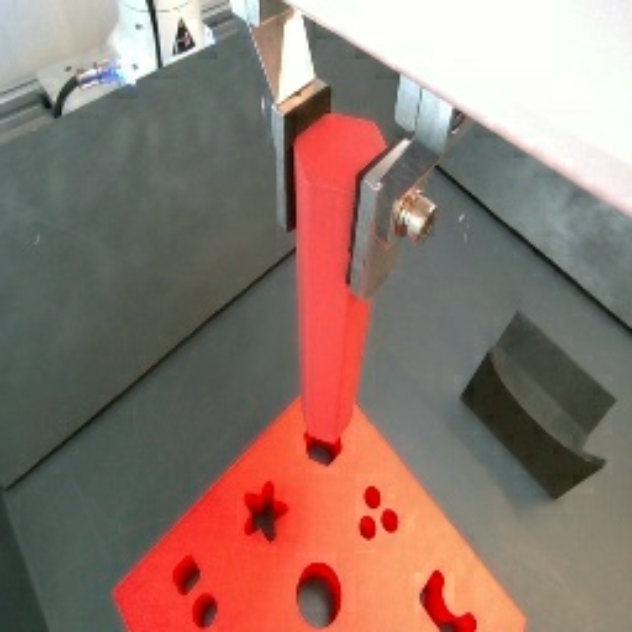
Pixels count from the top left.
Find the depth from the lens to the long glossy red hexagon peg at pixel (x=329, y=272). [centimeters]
14.3

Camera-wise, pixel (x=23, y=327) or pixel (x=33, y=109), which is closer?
pixel (x=23, y=327)

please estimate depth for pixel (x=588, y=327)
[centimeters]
49.4

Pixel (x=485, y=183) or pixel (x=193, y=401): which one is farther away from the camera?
pixel (x=485, y=183)

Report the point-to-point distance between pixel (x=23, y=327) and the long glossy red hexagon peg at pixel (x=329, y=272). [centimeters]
34.8

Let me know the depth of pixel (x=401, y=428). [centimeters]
41.8

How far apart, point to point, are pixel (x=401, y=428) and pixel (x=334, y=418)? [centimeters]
23.1

